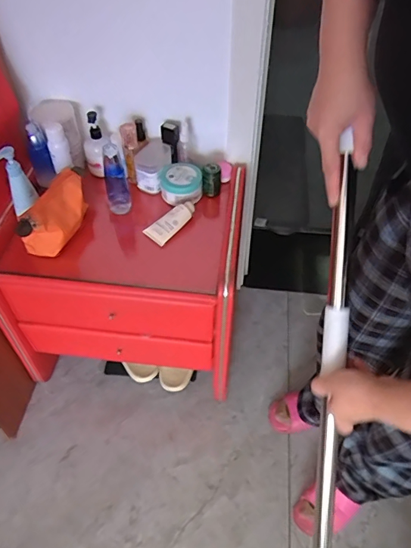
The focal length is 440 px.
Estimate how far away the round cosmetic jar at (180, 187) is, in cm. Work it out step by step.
Opposite edges: (177, 163), (176, 205)
Actual size ≈ 9.7 cm
Size in pixels = √((177 − 176)² + (205 − 163)²) = 42 px
Depth = focal length × actual size ÷ size in pixels = 440 × 9.7 ÷ 42 = 101.6 cm
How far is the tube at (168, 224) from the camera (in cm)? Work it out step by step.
Opposite edges: (151, 240), (193, 204)
Actual size ≈ 12.1 cm
Size in pixels = √((193 − 151)² + (240 − 204)²) = 55 px
Depth = focal length × actual size ÷ size in pixels = 440 × 12.1 ÷ 55 = 96.8 cm
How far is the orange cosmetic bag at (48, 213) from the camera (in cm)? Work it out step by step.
Opposite edges: (82, 182), (25, 247)
Actual size ≈ 18.1 cm
Size in pixels = √((82 − 25)² + (247 − 182)²) = 86 px
Depth = focal length × actual size ÷ size in pixels = 440 × 18.1 ÷ 86 = 92.6 cm
